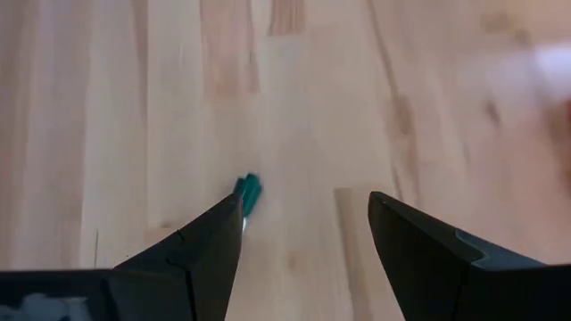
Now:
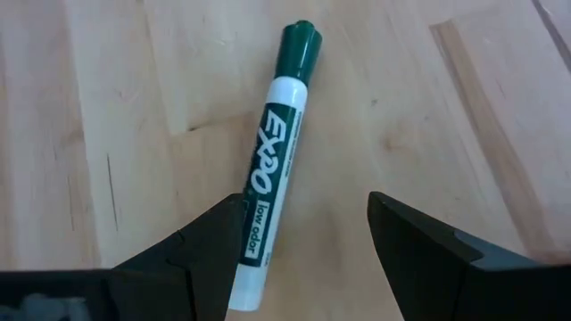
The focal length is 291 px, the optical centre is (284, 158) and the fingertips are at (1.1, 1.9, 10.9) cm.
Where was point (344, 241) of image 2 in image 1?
out of view
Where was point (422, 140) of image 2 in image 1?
[313, 264]
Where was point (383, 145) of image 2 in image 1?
[288, 262]
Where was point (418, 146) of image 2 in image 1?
[310, 268]
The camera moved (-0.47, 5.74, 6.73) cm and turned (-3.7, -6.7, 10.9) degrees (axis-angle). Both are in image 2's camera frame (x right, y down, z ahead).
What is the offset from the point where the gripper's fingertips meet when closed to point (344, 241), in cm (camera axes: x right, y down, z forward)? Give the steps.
In image 1: out of view, so can't triangulate
Depth by eye ~ 11.6 cm
Right of the camera = (x - centre x) * depth / focal length = (344 - 284) * 11.6 / 291 = 2.4 cm
Down from the camera = (y - centre y) * depth / focal length = (241 - 158) * 11.6 / 291 = 3.3 cm
Offset = (right, down, depth) - fingertips = (2.4, 3.3, 11.6) - (1.1, 1.9, 10.9) = (1.3, 1.4, 0.7) cm
Between the fingers? maybe
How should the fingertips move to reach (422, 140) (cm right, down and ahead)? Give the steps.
In image 1: (313, 264)
Lens distortion: small
With the camera's turn undone = (313, 264) rotated by (3.7, 6.7, -10.9) degrees = (365, 235)
Disparity in y = 235 - 140 = 95 px
Pixels from centre = 235 - 158 = 77 px
Depth = (focal length * move down - pixels from centre * move ahead) / disparity = (291 * 5.74 - 77 * 6.73) / 95 = (1670.34 - 518.21) / 95 = 1152.13 / 95 = 12.1 cm
Right of the camera = (x - centre x) * depth / focal length = (422 - 284) * 12.1 / 291 = 5.7 cm
Down from the camera = (y - centre y) * depth / focal length = (140 - 158) * 12.1 / 291 = -0.7 cm
Offset = (right, down, depth) - fingertips = (5.7, -0.7, 12.1) - (1.1, 1.9, 10.9) = (4.6, -2.6, 1.2) cm
Between the fingers? no
